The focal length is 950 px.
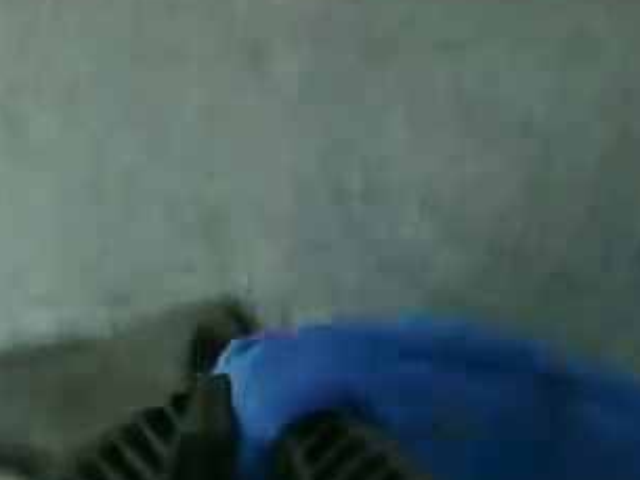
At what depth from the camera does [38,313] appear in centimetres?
38.0

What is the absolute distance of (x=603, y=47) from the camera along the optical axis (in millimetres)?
430

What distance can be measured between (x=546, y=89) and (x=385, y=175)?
84 mm

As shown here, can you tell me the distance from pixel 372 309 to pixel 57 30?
0.210m

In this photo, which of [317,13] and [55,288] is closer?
[55,288]

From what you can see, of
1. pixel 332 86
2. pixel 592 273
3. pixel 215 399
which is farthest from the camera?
pixel 332 86

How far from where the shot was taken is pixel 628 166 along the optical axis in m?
0.399

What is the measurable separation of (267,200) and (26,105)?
126 mm

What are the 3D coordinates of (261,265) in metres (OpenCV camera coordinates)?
(-0.024, 0.010, 0.384)

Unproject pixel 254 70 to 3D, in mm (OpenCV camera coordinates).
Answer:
(-30, -78, 432)

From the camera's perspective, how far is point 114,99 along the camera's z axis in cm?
43.0

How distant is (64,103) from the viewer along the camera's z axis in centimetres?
43.1

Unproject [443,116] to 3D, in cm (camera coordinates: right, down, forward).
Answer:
(5.4, -5.4, 41.3)

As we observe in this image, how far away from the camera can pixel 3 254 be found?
394mm

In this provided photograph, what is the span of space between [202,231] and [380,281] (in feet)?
0.254

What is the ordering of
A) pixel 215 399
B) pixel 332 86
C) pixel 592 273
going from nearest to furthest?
pixel 215 399, pixel 592 273, pixel 332 86

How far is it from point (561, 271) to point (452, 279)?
42 millimetres

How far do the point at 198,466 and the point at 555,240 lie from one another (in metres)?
0.290

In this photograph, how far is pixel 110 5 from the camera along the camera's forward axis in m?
0.459

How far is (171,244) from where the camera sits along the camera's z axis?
0.390m

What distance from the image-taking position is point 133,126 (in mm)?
422

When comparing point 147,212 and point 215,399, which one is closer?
point 215,399
